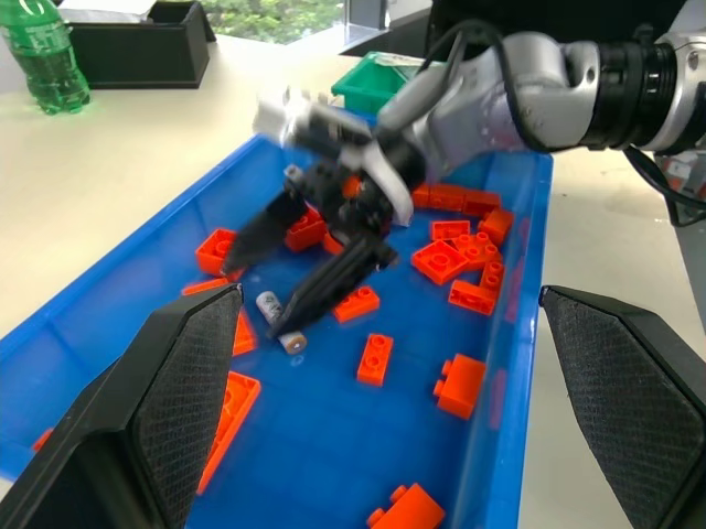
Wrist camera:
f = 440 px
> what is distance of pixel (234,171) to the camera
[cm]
approximately 31.6 centimeters
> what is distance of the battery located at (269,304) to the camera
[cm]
approximately 27.4 centimeters
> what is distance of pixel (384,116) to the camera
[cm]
approximately 27.0 centimeters
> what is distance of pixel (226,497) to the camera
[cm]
approximately 20.3 centimeters
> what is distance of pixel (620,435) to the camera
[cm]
approximately 7.2 centimeters
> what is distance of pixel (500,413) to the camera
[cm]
approximately 18.0 centimeters
